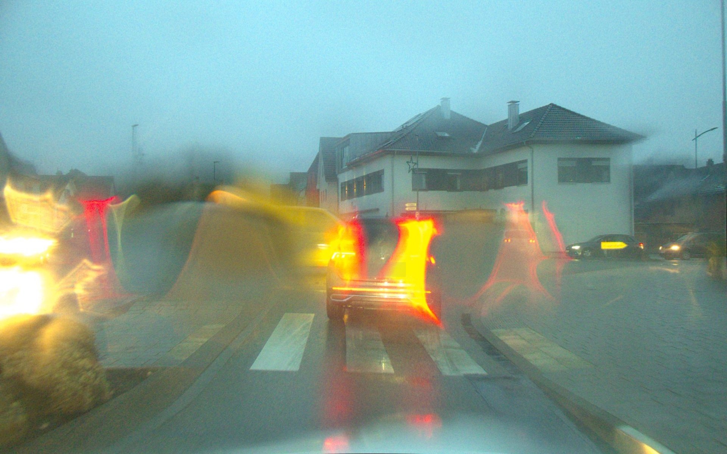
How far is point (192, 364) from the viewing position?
21.7 feet

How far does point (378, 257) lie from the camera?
893 cm

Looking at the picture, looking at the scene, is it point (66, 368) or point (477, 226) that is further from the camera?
point (477, 226)

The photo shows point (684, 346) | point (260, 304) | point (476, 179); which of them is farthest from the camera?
point (476, 179)

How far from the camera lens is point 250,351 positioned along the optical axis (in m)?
7.30

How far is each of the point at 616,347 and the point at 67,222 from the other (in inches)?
2863

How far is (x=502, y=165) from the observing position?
47.0m

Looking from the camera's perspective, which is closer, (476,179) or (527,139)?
(527,139)

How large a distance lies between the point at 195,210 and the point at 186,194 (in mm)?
359

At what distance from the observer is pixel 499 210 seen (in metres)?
47.2

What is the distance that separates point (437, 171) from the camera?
1926 inches

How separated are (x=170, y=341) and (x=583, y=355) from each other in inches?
197

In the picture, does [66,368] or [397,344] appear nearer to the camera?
[66,368]

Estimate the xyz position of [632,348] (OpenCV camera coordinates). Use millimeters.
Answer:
(3103, 1405, 7207)

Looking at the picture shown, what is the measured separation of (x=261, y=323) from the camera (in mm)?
9216

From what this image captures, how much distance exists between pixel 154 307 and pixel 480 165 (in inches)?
1654

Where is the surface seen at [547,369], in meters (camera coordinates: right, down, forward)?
(1.95, 1.52, 6.69)

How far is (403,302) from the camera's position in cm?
879

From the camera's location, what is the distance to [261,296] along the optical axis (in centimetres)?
1159

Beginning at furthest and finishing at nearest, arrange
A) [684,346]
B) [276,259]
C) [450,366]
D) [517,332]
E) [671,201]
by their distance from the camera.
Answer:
[671,201], [276,259], [517,332], [684,346], [450,366]

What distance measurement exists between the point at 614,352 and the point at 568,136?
37.8 metres

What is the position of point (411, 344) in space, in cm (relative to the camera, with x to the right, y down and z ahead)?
(58, 159, 840)

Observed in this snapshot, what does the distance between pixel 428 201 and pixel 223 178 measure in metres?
36.7
